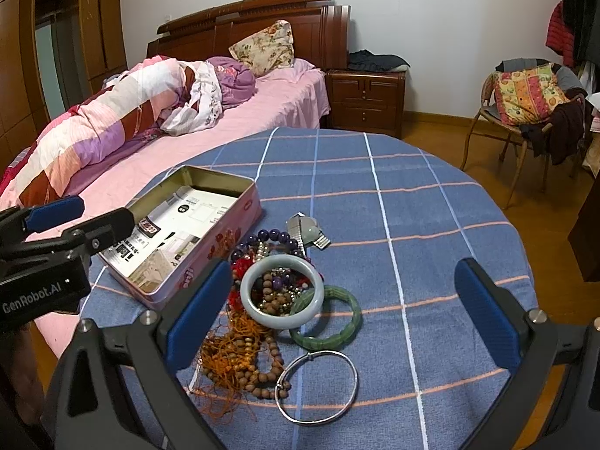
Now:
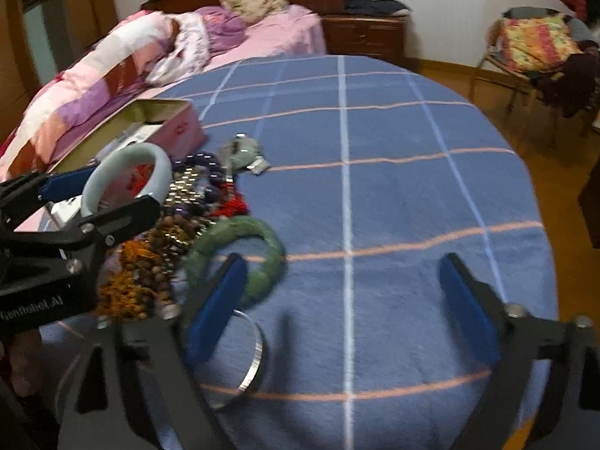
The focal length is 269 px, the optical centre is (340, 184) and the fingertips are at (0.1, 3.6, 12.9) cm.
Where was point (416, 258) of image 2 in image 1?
[447, 306]
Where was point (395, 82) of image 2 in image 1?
[416, 165]
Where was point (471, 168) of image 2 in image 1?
[478, 240]
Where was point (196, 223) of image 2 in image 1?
[287, 290]
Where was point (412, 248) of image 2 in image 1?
[444, 300]
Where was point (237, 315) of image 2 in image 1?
[332, 355]
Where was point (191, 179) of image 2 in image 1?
[265, 252]
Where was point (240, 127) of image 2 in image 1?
[294, 203]
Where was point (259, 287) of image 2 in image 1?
[349, 334]
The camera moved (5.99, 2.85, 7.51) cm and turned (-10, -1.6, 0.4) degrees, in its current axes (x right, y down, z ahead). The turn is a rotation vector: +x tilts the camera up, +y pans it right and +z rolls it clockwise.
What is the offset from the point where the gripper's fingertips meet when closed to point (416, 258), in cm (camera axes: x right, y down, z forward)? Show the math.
Match in image 1: (447, 306)
Lens distortion: too large to triangulate
Depth by eye ≈ 15.4 cm
Right of the camera ≈ 4.6 cm
Down from the camera ≈ 4.5 cm
Offset = (right, down, depth) − fingertips = (4.6, 4.5, 15.4) − (0.1, 3.6, 12.9) = (4.5, 0.9, 2.5) cm
Between the fingers? no
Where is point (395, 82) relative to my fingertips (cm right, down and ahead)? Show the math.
Match in image 1: (416, 165)
Lens distortion: too large to triangulate
Depth by eye ≈ 32.2 cm
Right of the camera ≈ 7.1 cm
Down from the camera ≈ -13.1 cm
Offset = (right, down, depth) − fingertips = (7.1, -13.1, 32.2) − (0.1, 3.6, 12.9) = (7.0, -16.7, 19.3) cm
Between the fingers? no
